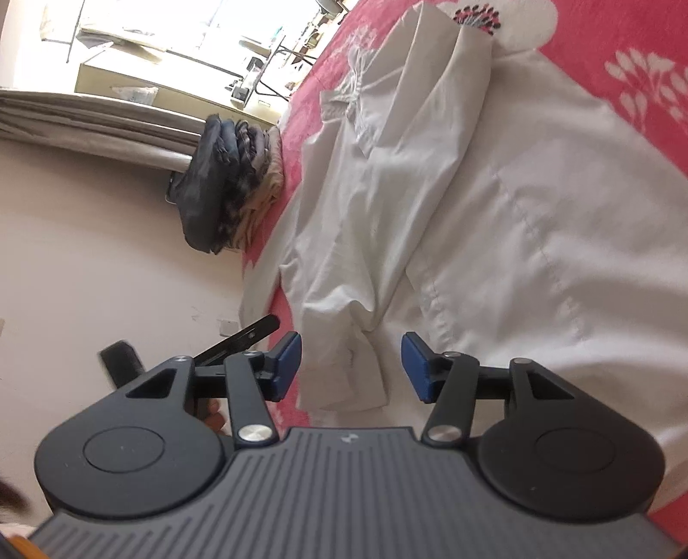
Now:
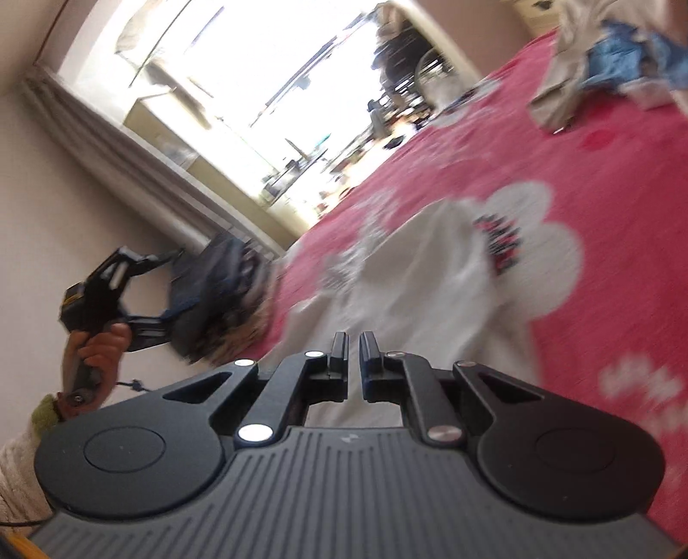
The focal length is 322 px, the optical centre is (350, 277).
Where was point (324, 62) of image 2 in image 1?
out of view
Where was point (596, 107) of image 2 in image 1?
out of view
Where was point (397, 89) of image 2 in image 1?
out of view
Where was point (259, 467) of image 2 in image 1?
on the gripper
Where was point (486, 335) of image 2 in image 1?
[496, 64]
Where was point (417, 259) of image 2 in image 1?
[412, 46]
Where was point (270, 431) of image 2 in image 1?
on the gripper
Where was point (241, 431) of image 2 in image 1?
on the gripper
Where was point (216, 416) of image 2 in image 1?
on the gripper
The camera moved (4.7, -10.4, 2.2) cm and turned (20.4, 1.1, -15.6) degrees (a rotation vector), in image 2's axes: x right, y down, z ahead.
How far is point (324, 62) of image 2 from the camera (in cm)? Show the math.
Match in image 1: out of view, so can't triangulate
Estimated depth ~ 266.7 cm
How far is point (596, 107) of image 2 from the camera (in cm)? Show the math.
Match in image 1: out of view, so can't triangulate
Estimated depth ~ 29.2 cm
